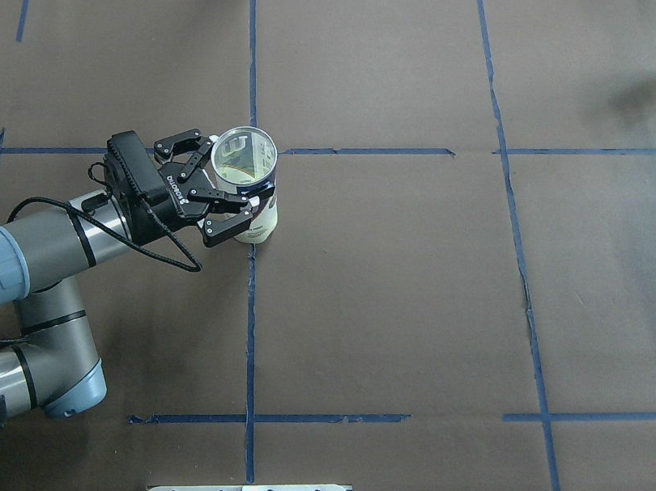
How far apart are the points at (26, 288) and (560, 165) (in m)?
0.791
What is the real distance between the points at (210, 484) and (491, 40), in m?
0.833
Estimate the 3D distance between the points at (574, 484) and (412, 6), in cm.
77.9
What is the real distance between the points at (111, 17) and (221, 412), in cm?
68.4
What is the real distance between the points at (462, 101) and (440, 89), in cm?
4.2
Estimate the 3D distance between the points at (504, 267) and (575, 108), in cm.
31.6
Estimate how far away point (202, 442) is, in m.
0.745
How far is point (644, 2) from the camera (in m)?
1.009
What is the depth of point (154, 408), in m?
0.759
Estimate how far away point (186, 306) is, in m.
0.812
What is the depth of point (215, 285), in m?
0.823
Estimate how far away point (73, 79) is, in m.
0.940
